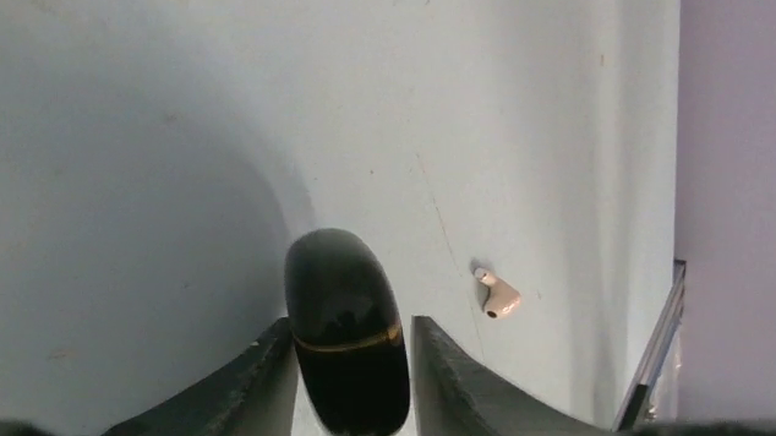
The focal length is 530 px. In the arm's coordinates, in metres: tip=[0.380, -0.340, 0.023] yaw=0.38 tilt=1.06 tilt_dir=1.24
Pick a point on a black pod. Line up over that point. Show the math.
Black pod: pixel (346, 328)
Going straight down, the gripper lands at: (310, 319)
Error right in the picture ≈ -0.027 m, ignoring height (the point only appears right of the landing spot because of the viewpoint)
Error up in the picture ≈ 0.010 m
Picture right, in the arm's axes = (cos(yaw), sin(yaw)) = (cos(0.38), sin(0.38)) = (0.929, 0.371)
Picture up, in the arm's axes = (-sin(yaw), cos(yaw)) = (-0.371, 0.929)
Move = error right · picture right + error up · picture up = -0.027 · (0.929, 0.371) + 0.010 · (-0.371, 0.929) = (-0.029, -0.001) m
Target = tip + move = (0.380, -0.340) + (-0.029, -0.001) = (0.351, -0.341) m
Distance to move = √((-0.029)² + (-0.001)²) = 0.029 m
Lined up already (within 0.02 m)? 0.029 ≥ 0.02, so no
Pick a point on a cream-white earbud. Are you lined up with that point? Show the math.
Cream-white earbud: pixel (506, 298)
Going straight down, the gripper lands at: (310, 319)
Error right in the picture ≈ 0.119 m
Error up in the picture ≈ -0.013 m, ignoring height (the point only appears above the landing spot because of the viewpoint)
Picture right, in the arm's axes = (cos(yaw), sin(yaw)) = (cos(0.38), sin(0.38)) = (0.929, 0.371)
Picture up, in the arm's axes = (-sin(yaw), cos(yaw)) = (-0.371, 0.929)
Move = error right · picture right + error up · picture up = 0.119 · (0.929, 0.371) + (-0.013) · (-0.371, 0.929) = (0.115, 0.032) m
Target = tip + move = (0.380, -0.340) + (0.115, 0.032) = (0.495, -0.308) m
Distance to move = √(0.115² + 0.032²) = 0.119 m
Lined up (within 0.02 m)? 0.119 ≥ 0.02, so no
